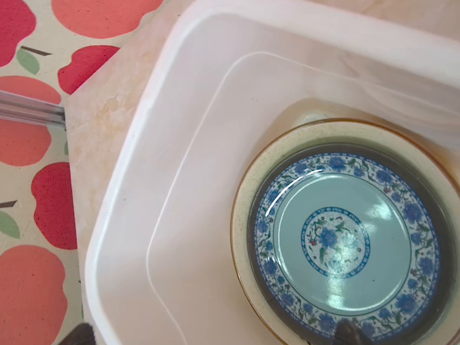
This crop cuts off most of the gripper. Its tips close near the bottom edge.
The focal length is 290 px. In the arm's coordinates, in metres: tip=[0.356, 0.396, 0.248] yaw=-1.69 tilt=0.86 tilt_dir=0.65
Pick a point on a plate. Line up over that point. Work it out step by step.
Plate: at (358, 242)
Spot straight below the gripper: (351, 260)
Offset right in the picture ≈ 0.006 m
Offset up in the picture ≈ 0.014 m
Picture right, in the arm's axes = (cos(yaw), sin(yaw)) = (cos(-1.69), sin(-1.69)) = (-0.119, -0.993)
Picture up, in the arm's axes = (-sin(yaw), cos(yaw)) = (0.993, -0.119)
Move = offset right · picture right + offset up · picture up = 0.006 · (-0.119, -0.993) + 0.014 · (0.993, -0.119) = (0.013, -0.008) m
New position = tip + move = (0.356, 0.396) + (0.013, -0.008) = (0.369, 0.388) m
Length of the move = √(0.013² + (-0.008)²) = 0.015 m
Lined up before the move (within 0.02 m)? 0.015 < 0.02, so yes
